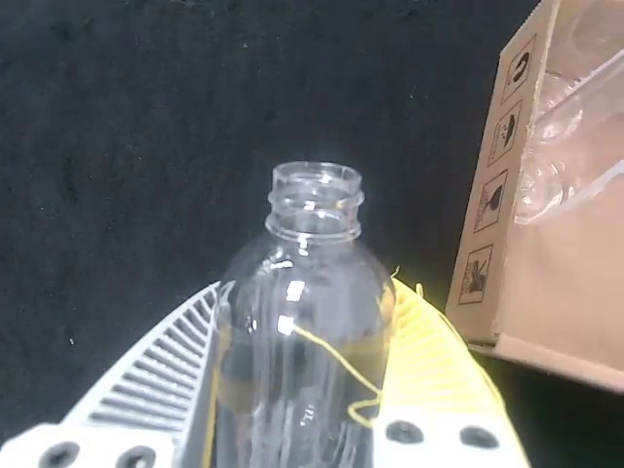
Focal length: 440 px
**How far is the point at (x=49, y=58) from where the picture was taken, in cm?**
Approx. 21.3 centimetres.

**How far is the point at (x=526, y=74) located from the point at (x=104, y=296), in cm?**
Approx. 19.7 centimetres.

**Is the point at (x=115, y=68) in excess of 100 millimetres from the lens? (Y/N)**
Y.

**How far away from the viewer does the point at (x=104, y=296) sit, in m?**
Approx. 0.189 metres.

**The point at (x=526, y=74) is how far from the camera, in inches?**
Approx. 7.1 inches.

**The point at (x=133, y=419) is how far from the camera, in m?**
Approx. 0.080 metres.

